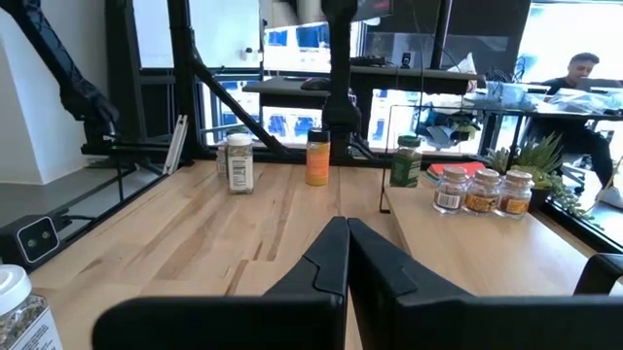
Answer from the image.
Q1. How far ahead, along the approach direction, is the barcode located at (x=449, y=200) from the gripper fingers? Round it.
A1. 30 cm

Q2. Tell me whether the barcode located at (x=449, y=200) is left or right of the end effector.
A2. Right

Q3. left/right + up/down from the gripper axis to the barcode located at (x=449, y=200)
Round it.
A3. Right 17 cm / down 13 cm

